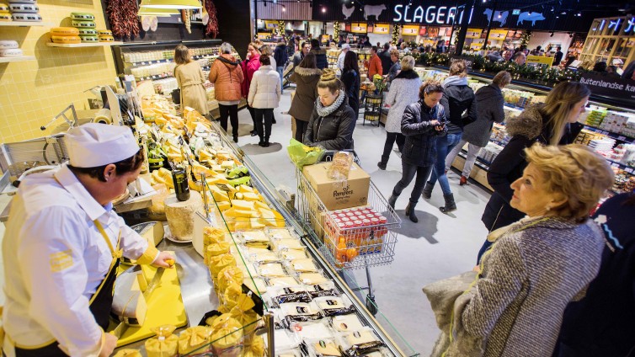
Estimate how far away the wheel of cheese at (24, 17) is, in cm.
368.9
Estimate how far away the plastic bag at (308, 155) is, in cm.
261.3
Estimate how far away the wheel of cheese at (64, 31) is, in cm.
449.2
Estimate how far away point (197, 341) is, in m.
1.239
